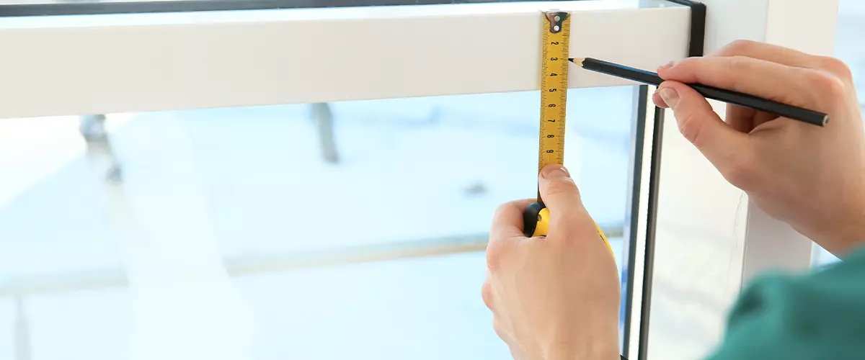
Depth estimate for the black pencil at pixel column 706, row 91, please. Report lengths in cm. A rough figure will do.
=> Somewhere near 63 cm.
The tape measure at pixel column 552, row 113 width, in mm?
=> Somewhere near 15 mm.
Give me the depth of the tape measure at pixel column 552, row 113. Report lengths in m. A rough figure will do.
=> Looks like 0.68 m.
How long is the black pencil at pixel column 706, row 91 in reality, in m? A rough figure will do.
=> Somewhere around 0.16 m.
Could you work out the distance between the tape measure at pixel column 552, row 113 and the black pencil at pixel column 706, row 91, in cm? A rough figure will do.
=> It comes to 11 cm.
